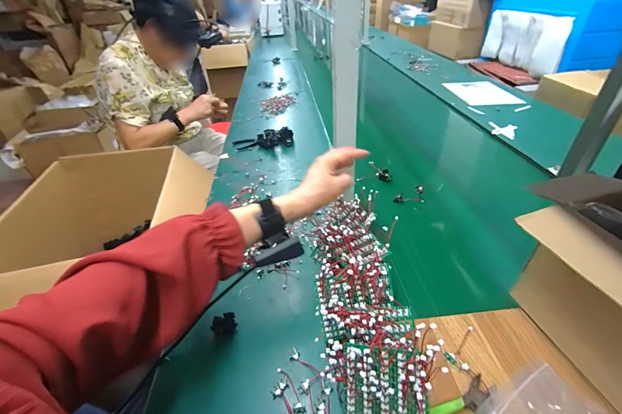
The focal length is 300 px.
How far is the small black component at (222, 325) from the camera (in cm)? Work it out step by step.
Edge pixels: (210, 326), (237, 325)
True size ≈ 4.0 cm
Size in the image = sqrt((237 - 210)^2 + (326 - 325)^2) = 27 px
Distance from the camera = focal length * true size / size in the image = 300 * 4.0 / 27 = 44.4 cm
